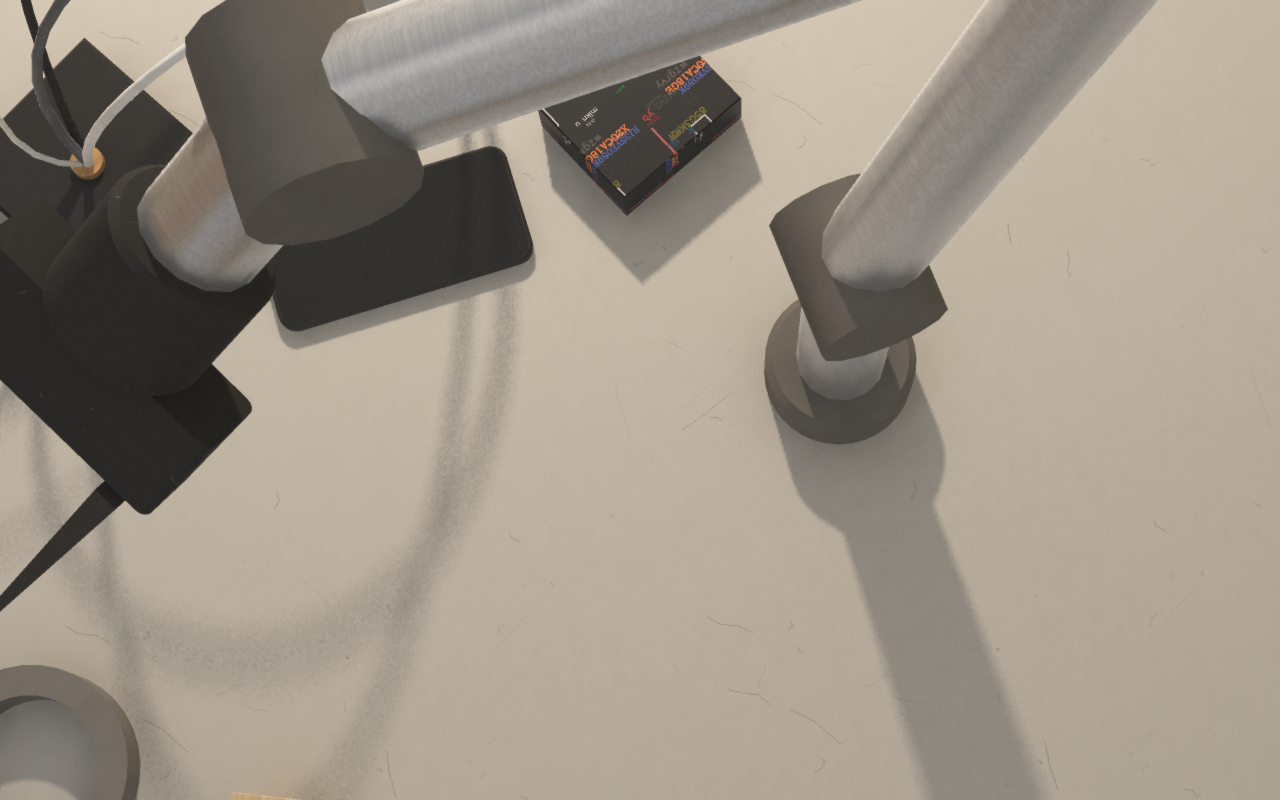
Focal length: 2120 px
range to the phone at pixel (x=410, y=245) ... 116.2 centimetres
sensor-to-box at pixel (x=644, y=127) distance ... 114.9 centimetres
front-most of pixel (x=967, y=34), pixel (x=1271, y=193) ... pixel (x=967, y=34)
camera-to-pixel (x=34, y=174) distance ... 116.3 centimetres
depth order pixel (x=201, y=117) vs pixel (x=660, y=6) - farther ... pixel (x=201, y=117)
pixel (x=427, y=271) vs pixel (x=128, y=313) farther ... pixel (x=427, y=271)
